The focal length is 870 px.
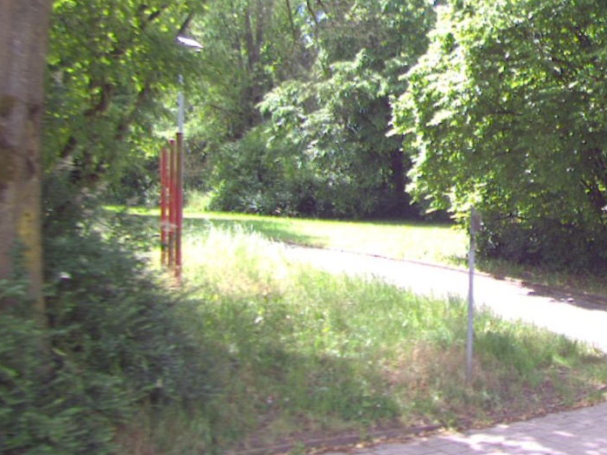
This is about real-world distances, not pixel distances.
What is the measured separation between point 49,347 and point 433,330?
355 centimetres

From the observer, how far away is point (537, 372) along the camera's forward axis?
6.95m

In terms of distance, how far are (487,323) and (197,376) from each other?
13.4 ft

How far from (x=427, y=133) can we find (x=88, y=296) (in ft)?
39.3

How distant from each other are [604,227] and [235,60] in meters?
10.2

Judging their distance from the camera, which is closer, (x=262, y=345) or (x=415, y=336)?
(x=262, y=345)

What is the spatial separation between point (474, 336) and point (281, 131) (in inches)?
1517

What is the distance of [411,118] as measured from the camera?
17496mm

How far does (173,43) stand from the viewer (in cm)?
806

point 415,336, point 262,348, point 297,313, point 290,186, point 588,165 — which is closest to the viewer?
point 262,348

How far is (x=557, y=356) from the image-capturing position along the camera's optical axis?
25.0ft

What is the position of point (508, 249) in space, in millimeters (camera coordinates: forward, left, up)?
(16895, -4083, -427)

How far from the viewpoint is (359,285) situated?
924 centimetres

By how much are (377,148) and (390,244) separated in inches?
1045

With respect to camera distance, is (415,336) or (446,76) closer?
(415,336)

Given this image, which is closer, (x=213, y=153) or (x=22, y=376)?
(x=22, y=376)

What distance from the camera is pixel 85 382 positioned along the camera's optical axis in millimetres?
4854

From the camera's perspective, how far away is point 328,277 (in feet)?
34.4

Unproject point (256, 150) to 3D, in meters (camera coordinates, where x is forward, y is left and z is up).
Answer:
(50.50, 2.47, 4.23)

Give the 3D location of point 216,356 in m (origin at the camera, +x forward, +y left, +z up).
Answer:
(5.72, 0.53, -0.80)

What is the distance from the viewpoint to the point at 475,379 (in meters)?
6.69

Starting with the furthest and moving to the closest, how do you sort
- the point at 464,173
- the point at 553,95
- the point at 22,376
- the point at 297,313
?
the point at 464,173, the point at 553,95, the point at 297,313, the point at 22,376

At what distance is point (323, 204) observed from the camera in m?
44.5
